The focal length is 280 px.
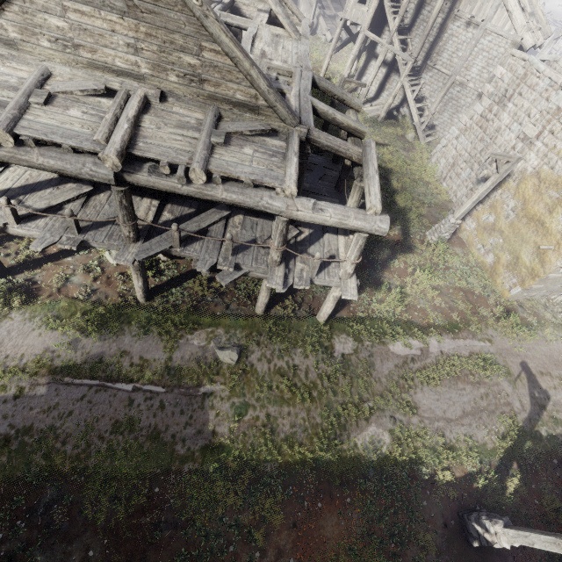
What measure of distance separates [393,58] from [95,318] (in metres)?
27.9

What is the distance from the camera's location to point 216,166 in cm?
686

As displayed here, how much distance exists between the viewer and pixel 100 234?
809 cm

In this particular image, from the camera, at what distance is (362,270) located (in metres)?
13.6

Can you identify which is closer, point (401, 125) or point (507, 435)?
point (507, 435)

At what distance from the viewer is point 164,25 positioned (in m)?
6.37

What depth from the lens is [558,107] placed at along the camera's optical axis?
1158 centimetres

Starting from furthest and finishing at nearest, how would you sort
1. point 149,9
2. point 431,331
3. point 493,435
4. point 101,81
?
point 431,331 → point 493,435 → point 101,81 → point 149,9

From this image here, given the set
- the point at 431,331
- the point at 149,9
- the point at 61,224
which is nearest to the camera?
the point at 149,9

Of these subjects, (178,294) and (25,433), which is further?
(178,294)

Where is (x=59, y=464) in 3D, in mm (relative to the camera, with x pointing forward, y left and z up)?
(7184, 5668, -4681)

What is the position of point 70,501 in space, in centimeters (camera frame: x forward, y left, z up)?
(686, 513, -539)

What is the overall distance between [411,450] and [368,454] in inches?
58.7

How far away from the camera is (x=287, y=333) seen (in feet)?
34.7

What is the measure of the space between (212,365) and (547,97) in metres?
18.9

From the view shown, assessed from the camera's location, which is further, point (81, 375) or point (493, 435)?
point (493, 435)

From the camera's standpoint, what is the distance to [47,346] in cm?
855

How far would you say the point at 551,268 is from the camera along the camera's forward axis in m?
11.8

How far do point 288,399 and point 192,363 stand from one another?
336 cm

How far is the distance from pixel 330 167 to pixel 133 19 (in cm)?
879

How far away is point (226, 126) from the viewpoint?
7469 mm

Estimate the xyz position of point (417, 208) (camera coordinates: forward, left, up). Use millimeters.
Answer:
(16359, -7950, 4218)

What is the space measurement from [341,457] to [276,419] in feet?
7.50
